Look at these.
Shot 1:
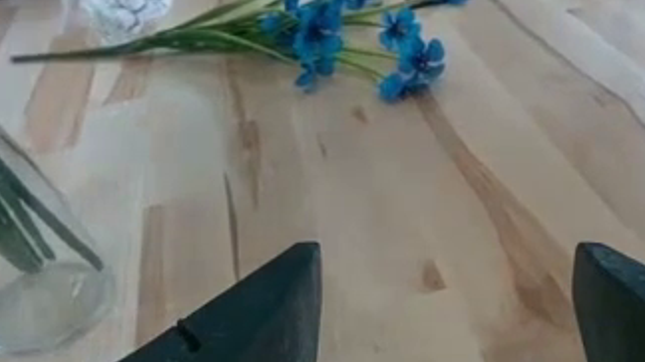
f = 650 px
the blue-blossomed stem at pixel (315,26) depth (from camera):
43.4 cm
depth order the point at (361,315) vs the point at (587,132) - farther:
The point at (587,132)
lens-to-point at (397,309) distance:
26.9 cm
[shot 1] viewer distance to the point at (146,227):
34.0 cm
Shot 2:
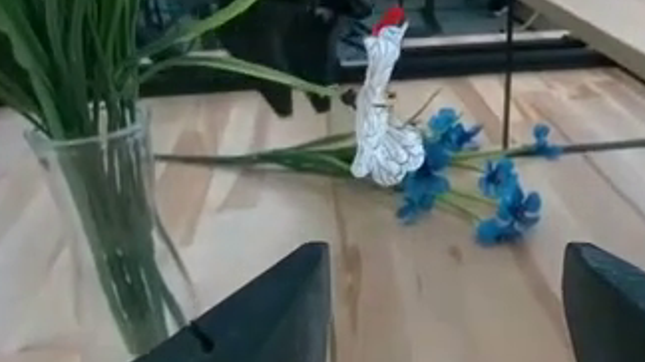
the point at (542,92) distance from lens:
66.1 cm
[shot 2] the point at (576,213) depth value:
43.9 cm
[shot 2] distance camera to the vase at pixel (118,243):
23.5 cm
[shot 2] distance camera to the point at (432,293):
37.4 cm
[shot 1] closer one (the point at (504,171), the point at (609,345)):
The point at (609,345)
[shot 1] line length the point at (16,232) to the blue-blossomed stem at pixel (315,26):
24.3 cm
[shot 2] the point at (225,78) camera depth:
72.7 cm
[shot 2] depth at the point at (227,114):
66.9 cm
